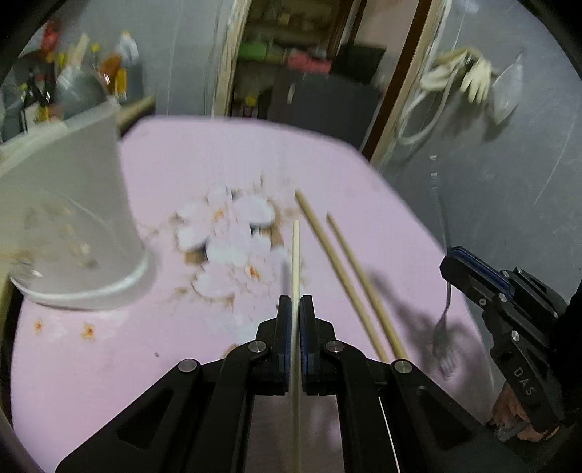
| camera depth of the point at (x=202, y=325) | 5.4 inches. |
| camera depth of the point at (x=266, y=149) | 13.3 inches. |
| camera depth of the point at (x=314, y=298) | 7.1 inches. |
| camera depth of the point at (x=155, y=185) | 8.9 inches. |
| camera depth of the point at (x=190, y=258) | 6.9 inches. |
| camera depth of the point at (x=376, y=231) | 10.2 inches. |
